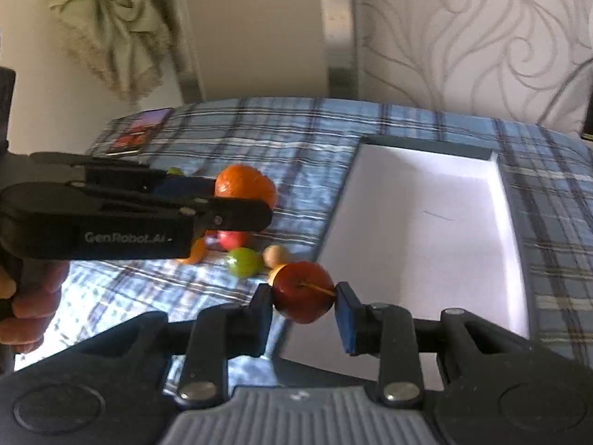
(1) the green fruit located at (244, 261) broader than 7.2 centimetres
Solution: no
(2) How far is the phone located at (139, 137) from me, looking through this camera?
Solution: 55.7 centimetres
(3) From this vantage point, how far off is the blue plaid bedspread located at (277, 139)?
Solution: 50.1 centimetres
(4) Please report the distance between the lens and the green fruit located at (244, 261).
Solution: 29.9 centimetres
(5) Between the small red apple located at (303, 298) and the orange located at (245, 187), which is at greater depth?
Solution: the orange
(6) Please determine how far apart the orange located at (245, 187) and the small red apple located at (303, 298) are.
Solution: 9.5 centimetres
